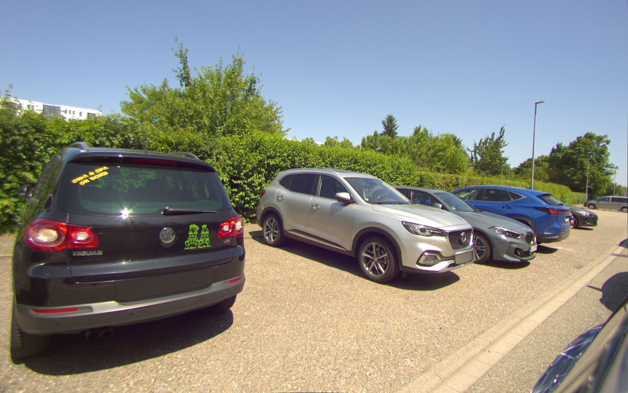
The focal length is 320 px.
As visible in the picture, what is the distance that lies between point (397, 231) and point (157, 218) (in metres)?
3.27

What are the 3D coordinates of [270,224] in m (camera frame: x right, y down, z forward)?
(-0.85, 0.66, 7.00)

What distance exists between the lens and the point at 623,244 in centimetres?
1089

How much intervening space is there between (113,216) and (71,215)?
0.28 meters

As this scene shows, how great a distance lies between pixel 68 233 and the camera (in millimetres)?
2218

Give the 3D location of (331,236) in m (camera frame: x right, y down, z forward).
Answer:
(0.38, 0.73, 5.61)

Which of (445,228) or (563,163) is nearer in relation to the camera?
(445,228)

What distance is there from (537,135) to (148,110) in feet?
91.2

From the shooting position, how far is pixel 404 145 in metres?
17.7

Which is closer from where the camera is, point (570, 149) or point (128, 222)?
point (128, 222)

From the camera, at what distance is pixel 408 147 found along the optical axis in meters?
17.8

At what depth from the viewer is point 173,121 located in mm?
10353

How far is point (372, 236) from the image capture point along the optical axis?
504 centimetres

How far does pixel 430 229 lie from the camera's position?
4583 mm

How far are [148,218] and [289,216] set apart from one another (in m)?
4.12

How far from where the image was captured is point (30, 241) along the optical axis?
222 centimetres

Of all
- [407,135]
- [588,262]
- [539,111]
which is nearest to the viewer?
[588,262]

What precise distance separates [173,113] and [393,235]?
7782 mm

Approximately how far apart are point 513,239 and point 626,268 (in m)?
3.13

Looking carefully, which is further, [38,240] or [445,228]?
[445,228]

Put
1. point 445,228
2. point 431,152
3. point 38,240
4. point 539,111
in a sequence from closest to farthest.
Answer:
point 38,240, point 445,228, point 431,152, point 539,111

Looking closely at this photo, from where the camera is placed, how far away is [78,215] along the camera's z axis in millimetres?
2213

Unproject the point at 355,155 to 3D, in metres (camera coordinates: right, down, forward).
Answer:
(1.61, -1.27, 11.49)
